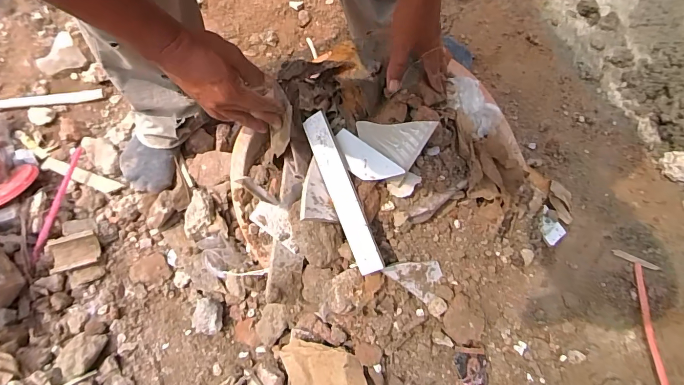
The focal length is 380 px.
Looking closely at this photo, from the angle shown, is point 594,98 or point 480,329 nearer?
point 480,329

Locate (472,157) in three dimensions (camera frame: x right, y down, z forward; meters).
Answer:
(0.182, -0.049, 0.536)

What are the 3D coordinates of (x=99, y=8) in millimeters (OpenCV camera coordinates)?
(-217, -164, 343)

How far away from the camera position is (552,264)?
64.0cm

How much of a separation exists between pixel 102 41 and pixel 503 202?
23.69 inches

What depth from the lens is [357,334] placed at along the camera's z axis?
20.50 inches

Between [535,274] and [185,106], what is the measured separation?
0.637 metres

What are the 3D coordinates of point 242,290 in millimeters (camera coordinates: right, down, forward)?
(-158, 155, 606)

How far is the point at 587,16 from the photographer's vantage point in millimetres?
818

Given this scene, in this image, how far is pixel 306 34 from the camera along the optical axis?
84.7 cm

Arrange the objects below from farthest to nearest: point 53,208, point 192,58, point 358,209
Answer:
point 53,208, point 358,209, point 192,58

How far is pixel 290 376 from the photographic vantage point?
20.07 inches

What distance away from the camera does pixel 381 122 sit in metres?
0.530

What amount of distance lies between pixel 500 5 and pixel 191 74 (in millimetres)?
711

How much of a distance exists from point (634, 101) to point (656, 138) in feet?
0.283

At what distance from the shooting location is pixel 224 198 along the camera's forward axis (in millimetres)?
642

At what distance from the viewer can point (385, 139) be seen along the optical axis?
515 mm

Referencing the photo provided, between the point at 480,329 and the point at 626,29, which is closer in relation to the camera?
the point at 480,329

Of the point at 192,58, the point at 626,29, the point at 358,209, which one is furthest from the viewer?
the point at 626,29

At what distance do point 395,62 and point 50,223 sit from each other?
610 mm

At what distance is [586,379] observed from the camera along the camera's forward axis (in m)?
0.591

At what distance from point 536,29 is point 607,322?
1.891ft

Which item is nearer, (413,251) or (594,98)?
(413,251)
